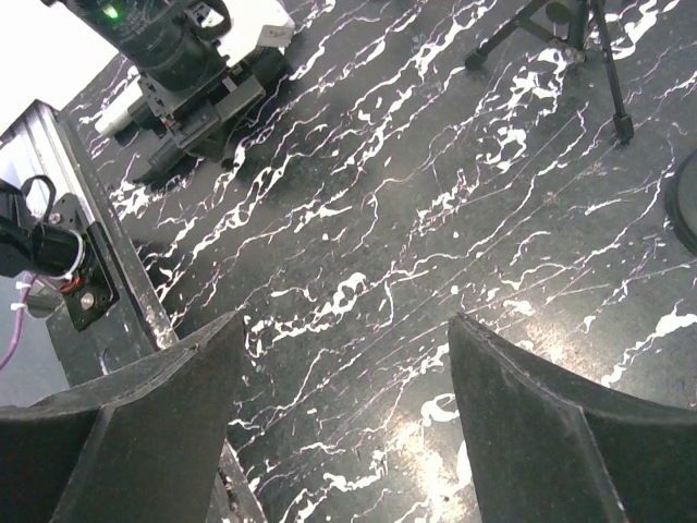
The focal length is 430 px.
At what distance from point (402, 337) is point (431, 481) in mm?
115

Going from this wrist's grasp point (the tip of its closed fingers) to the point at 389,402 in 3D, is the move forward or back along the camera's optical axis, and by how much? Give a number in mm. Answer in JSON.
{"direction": "forward", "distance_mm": 211}

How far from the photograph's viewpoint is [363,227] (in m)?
0.409

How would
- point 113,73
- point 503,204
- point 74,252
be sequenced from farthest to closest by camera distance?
point 113,73 > point 74,252 > point 503,204

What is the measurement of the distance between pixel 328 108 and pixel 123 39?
0.204m

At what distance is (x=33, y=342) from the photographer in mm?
546

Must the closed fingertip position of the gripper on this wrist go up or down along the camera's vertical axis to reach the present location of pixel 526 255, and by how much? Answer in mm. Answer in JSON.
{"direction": "up", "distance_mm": 28}

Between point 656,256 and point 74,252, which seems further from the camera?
point 74,252

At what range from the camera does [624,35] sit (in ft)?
1.187

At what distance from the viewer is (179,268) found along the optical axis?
19.04 inches

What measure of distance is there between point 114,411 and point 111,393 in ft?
0.037

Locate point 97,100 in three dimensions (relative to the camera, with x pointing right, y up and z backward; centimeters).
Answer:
(-37.0, 24.2, -62.1)

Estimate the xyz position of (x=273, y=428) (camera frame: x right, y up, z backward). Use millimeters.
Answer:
(-69, -150, -393)

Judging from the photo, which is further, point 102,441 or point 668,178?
point 668,178

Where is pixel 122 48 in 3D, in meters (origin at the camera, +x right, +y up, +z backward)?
(-0.178, 0.171, -0.332)

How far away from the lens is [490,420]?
10.5cm

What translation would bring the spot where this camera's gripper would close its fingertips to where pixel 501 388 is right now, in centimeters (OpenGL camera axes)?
(3.6, -0.8, 5.2)

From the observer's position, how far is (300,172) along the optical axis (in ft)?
1.485

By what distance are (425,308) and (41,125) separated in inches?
26.61

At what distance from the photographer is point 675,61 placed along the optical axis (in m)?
0.342

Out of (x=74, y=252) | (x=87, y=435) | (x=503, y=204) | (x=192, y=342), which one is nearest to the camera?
(x=87, y=435)

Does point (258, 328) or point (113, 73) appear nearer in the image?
point (258, 328)

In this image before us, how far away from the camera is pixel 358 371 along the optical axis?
377 mm

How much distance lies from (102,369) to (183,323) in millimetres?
121

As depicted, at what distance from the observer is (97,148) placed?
0.594 metres

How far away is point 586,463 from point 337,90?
458mm

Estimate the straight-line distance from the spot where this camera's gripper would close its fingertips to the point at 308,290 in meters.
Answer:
0.268
